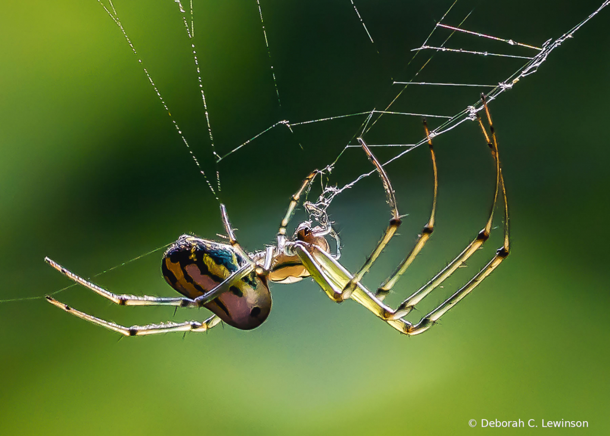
the spider @ column 290, row 264 distance from lens ... 2.5 centimetres.
measured distance the spider @ column 290, row 264 to the spot at column 286, row 246 ... 0.1 centimetres.
the spot at column 24, row 120 depth estimate ... 3.3 centimetres.
est. distance the spot at column 13, row 140 to the spot at column 149, row 12 ... 1.1 centimetres.
camera range to the spot at column 286, row 246 ... 2.4 centimetres.
measured depth of the spot at column 13, row 140 ... 3.3 centimetres.
measured depth of the spot at column 149, row 12 ... 3.3 centimetres.
